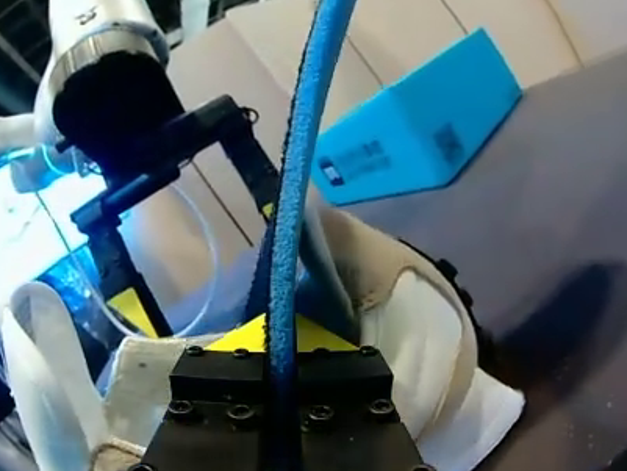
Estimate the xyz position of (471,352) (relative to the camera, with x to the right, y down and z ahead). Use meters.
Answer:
(0.060, 0.045, 0.109)

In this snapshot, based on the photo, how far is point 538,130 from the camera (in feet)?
1.048

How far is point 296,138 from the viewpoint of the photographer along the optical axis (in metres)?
0.078

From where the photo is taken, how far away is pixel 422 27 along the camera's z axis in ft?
6.384

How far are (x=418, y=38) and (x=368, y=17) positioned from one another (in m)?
0.393

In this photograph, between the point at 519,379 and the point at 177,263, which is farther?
the point at 177,263

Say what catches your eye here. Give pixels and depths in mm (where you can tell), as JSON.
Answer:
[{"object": "insole", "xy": [307, 111], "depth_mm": 76}, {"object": "shoe", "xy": [426, 352]}]

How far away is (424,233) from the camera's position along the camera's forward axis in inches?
12.75

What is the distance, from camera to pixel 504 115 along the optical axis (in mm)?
438

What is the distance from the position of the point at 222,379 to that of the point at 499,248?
21.6 cm

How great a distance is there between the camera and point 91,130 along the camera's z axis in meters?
0.142

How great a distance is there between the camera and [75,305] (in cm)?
164.2

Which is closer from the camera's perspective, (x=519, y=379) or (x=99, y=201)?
(x=519, y=379)

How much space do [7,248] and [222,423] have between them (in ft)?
6.213

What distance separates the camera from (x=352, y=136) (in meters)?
0.475

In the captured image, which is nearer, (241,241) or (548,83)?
(548,83)

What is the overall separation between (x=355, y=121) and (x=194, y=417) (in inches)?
17.16

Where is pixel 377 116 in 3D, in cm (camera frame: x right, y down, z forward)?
(8.5, -15.1, 40.1)
